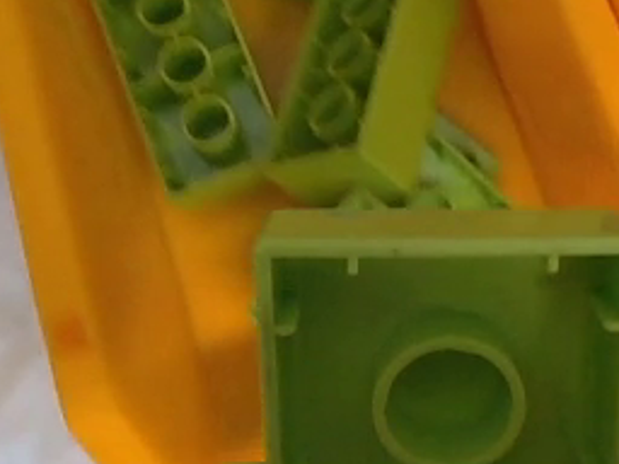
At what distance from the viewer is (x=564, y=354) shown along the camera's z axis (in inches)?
3.29

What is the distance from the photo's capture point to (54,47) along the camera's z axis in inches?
8.19

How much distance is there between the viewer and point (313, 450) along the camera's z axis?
0.09 m

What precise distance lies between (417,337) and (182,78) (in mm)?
177

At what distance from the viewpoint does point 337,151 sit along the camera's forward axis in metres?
0.21

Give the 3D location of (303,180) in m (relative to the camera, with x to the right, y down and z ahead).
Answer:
(-0.001, -0.012, 0.223)

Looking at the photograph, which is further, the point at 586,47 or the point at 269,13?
the point at 269,13

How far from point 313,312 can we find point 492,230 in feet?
0.06

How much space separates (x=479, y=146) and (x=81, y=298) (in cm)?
11.1

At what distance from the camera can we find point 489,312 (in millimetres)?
83

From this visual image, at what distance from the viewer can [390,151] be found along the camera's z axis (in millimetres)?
212

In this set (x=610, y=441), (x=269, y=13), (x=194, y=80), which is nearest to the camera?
(x=610, y=441)

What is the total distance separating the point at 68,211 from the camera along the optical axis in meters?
0.18

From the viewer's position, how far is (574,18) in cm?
17.9

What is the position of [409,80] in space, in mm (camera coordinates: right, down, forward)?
(23, -35, 219)

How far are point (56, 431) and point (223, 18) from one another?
4.46 inches

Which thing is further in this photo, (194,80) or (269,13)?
(269,13)

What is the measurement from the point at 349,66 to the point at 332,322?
6.12 inches

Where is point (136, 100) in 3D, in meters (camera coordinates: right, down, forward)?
(-0.042, -0.033, 0.240)

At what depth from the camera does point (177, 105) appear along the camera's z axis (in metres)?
0.24

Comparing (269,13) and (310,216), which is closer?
(310,216)

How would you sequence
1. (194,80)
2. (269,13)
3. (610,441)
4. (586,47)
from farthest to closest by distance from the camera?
(269,13)
(194,80)
(586,47)
(610,441)

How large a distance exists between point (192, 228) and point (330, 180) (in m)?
0.05
